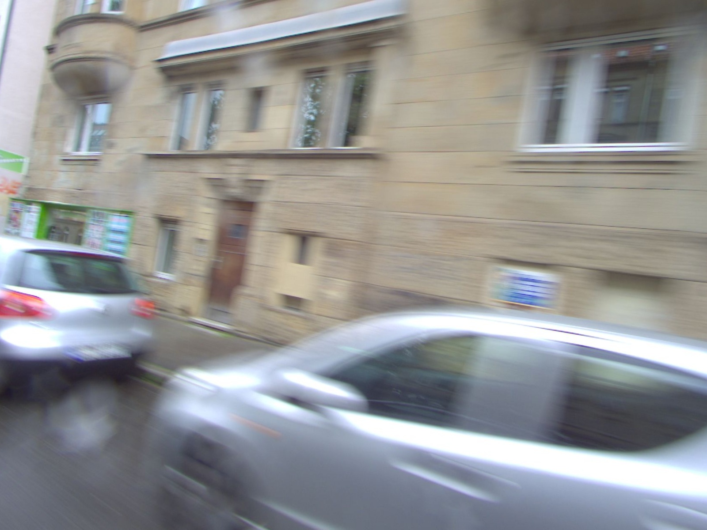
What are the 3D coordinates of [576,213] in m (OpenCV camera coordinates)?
(2.84, -0.63, 5.64)

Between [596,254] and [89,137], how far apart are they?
12.5m

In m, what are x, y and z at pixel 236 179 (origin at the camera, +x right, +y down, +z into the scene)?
(-2.27, -1.59, 8.44)

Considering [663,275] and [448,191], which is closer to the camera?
[663,275]

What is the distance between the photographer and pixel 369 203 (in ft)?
23.0

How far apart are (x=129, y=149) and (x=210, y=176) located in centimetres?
329

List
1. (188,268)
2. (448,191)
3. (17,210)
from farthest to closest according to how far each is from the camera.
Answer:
(17,210) → (188,268) → (448,191)

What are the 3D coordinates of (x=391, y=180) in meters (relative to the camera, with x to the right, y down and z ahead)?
(0.61, -1.29, 7.00)

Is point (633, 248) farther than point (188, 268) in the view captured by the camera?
No

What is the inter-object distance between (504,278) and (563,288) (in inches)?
29.2

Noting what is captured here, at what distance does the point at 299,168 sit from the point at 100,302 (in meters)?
4.33

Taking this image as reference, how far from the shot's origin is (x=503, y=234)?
5.98m

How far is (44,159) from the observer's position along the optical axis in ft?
41.4

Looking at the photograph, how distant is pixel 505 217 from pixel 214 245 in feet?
18.7

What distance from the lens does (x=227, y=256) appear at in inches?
345

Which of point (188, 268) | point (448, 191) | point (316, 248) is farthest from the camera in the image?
point (188, 268)

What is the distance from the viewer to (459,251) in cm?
627

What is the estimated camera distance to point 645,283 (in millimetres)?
5320

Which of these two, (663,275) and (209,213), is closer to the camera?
(663,275)

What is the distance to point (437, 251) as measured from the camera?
6.41 m

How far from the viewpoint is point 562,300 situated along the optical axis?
218 inches

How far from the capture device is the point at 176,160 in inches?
370

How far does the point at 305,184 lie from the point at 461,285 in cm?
320
